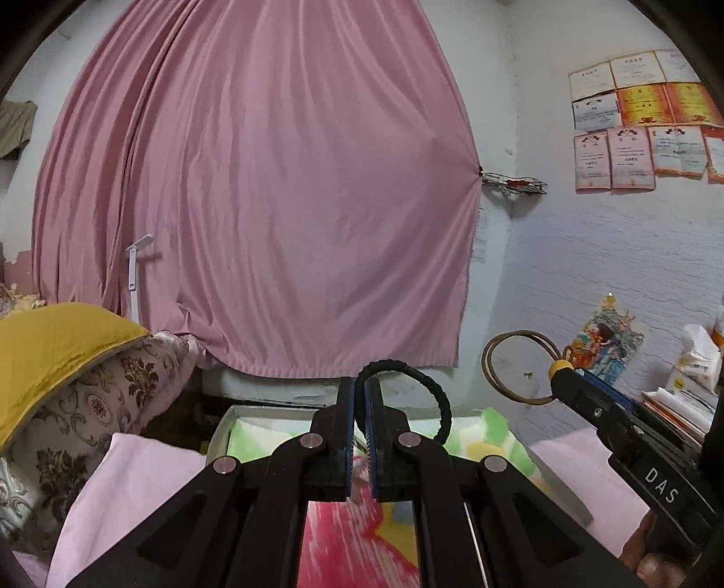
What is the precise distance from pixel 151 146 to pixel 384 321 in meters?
1.362

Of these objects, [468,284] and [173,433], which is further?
[468,284]

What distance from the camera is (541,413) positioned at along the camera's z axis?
93.5 centimetres

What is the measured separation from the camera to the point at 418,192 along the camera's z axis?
1.071m

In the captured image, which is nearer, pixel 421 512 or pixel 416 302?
pixel 421 512

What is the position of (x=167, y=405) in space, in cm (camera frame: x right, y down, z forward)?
(-59.3, 27.9, 68.8)

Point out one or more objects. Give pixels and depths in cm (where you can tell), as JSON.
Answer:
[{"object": "pink cloth", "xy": [136, 480]}, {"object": "black braided hair tie", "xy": [435, 389]}, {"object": "pink curtain", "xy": [272, 204], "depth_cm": 102.6}, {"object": "tissue pack", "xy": [693, 367]}, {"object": "yellow pillow", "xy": [50, 353]}]

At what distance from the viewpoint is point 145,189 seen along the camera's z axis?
870 millimetres

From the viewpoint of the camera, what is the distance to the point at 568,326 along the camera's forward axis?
33.87 inches

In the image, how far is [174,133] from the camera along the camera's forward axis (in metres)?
0.816

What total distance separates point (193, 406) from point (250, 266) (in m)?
0.670

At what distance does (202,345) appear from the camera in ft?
3.322

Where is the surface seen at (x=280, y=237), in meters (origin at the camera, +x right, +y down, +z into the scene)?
(-0.317, -0.318, 1.072)

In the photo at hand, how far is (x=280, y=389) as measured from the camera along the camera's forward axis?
1.237 m

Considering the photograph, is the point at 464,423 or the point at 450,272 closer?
the point at 464,423

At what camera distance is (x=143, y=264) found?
950 millimetres

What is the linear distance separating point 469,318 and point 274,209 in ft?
3.398

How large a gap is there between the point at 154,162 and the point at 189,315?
0.723 metres
